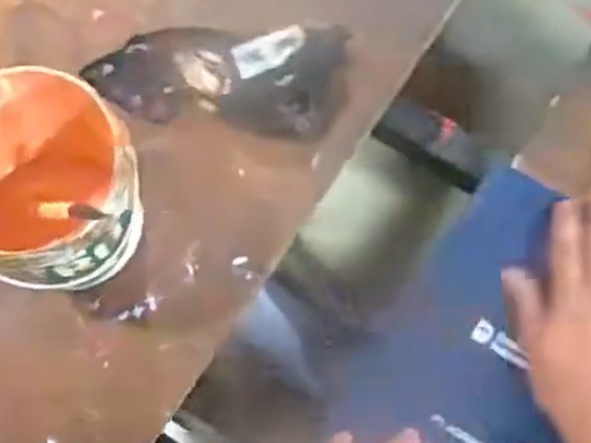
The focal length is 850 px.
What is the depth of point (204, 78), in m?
0.624
